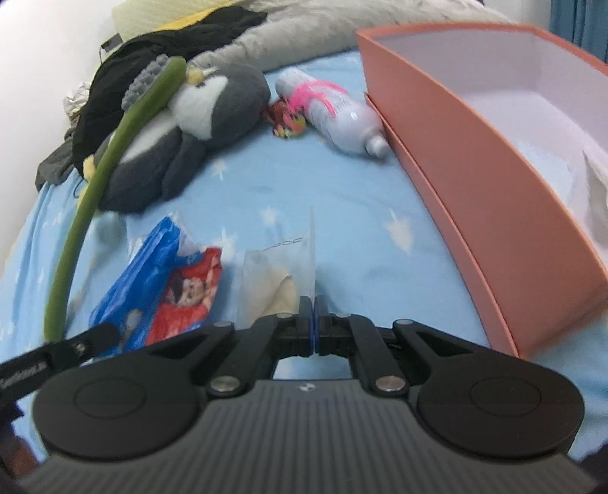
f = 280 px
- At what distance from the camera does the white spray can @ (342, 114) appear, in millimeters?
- 282 millimeters
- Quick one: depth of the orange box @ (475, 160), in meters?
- 0.132 meters
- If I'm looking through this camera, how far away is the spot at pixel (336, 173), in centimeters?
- 29.6 centimeters
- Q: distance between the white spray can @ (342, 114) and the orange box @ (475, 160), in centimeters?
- 18.3 centimeters
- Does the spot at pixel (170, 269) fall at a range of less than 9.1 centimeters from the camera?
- no
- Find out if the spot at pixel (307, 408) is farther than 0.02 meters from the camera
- yes
